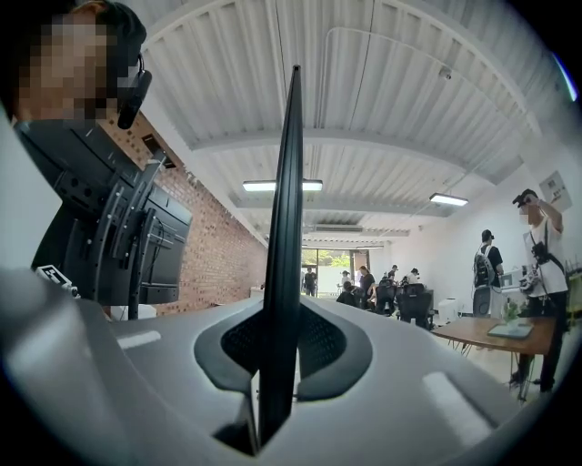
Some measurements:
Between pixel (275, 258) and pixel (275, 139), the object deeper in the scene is pixel (275, 139).
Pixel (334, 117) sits 113 centimetres from the camera.
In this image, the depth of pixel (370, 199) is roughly 239 centimetres.
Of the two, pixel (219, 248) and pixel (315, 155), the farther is pixel (219, 248).
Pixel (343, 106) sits 100 centimetres from the camera.
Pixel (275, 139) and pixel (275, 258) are 149 centimetres apart.
